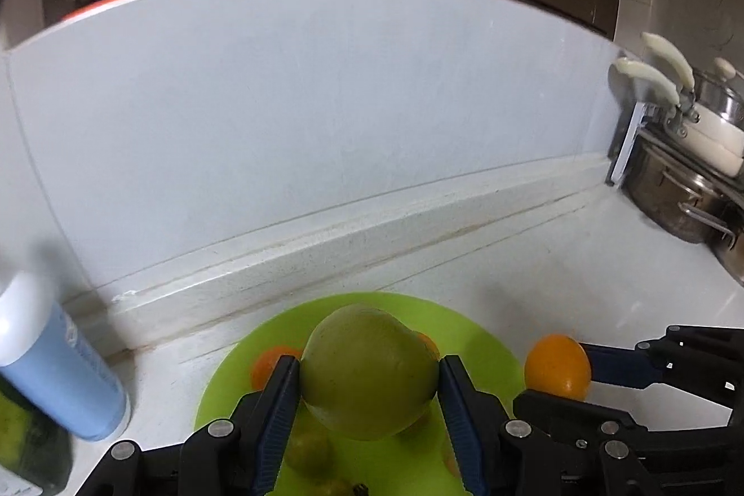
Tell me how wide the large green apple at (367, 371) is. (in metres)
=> That'd be about 0.043 metres.
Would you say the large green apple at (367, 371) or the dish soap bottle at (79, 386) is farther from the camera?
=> My answer is the dish soap bottle.
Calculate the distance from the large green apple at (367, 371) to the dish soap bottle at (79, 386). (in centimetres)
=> I'd say 18.1 centimetres.
